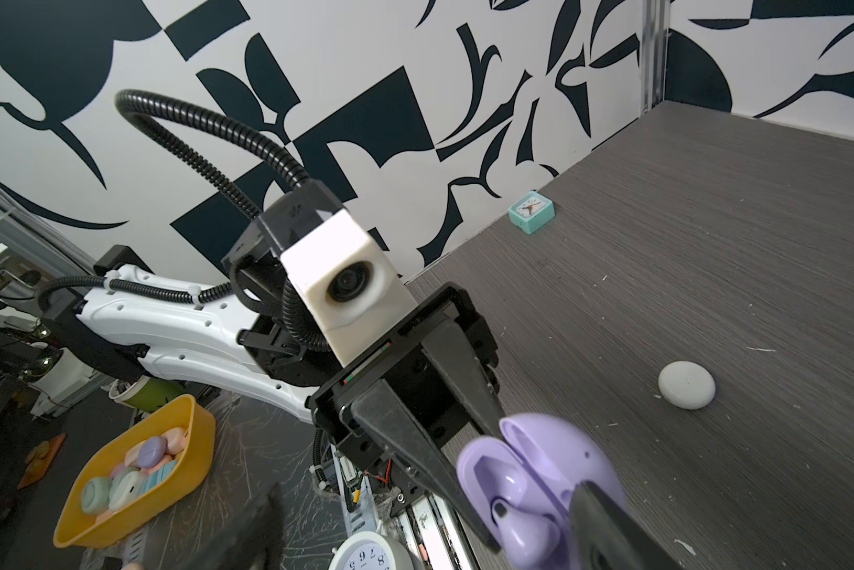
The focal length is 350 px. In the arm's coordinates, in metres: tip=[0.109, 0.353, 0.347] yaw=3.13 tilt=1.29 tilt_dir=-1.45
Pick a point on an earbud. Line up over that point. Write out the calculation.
Earbud: at (531, 534)
Where the gripper would land: (476, 540)
Gap right in the picture ≈ 0.022 m
Gap up in the picture ≈ -0.005 m
Picture right, in the arm's axes = (cos(yaw), sin(yaw)) = (cos(3.13), sin(3.13)) = (-1.000, 0.012)
Picture up, in the arm's axes = (-sin(yaw), cos(yaw)) = (-0.012, -1.000)
Move = gap right × picture right + gap up × picture up = 0.022 × (-1.000, 0.012) + (-0.005) × (-0.012, -1.000) = (-0.022, 0.005) m
New position = tip + move = (0.109, 0.353) + (-0.022, 0.005) = (0.087, 0.358) m
Length of the move = √((-0.022)² + 0.005²) = 0.023 m
Already lined up (within 0.02 m)? 0.023 ≥ 0.02, so no
